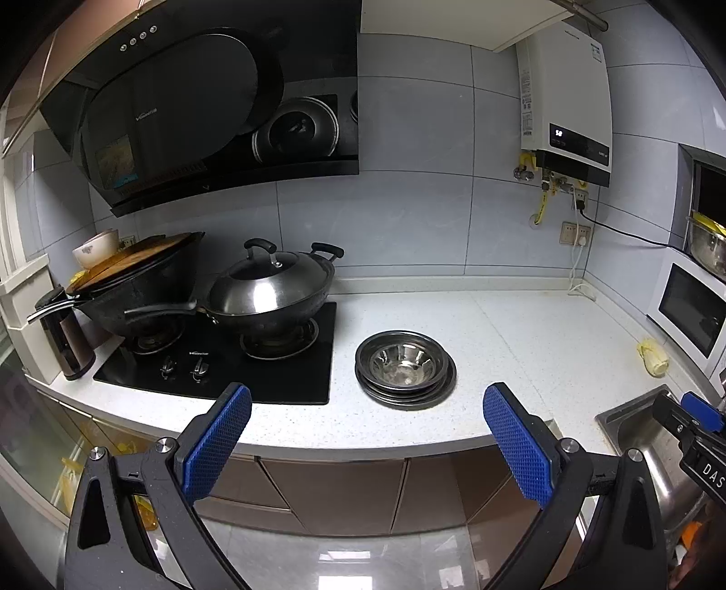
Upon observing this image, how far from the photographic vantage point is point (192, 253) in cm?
55.7

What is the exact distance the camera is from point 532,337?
2.160ft

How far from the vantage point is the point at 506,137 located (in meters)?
0.659

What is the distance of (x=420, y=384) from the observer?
471mm

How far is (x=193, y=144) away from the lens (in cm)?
34.4

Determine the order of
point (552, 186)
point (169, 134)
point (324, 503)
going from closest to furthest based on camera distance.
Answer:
point (169, 134) → point (324, 503) → point (552, 186)

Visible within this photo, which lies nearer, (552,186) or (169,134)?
(169,134)

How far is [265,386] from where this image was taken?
51.9 cm

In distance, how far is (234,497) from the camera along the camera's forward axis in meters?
0.502

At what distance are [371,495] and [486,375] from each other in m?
0.357

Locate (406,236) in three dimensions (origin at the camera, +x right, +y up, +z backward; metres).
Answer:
(0.142, 0.215, -0.832)

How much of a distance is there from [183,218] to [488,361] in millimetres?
1010

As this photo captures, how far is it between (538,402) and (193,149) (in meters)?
0.808

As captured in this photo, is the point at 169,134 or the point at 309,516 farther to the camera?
the point at 309,516

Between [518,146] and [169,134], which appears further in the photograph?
[518,146]

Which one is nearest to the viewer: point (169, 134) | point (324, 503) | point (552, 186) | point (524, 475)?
point (524, 475)

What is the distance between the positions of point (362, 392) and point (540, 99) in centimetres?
88.5

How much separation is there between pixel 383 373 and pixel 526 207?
0.723 metres

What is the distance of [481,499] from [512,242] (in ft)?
2.615

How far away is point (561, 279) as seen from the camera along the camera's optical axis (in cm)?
86.2

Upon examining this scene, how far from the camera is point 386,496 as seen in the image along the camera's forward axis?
47.7cm

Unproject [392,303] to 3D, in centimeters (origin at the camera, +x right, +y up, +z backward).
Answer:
(9.6, 0.7, -83.4)

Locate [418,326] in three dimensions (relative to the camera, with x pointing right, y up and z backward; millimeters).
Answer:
(154, -54, -724)
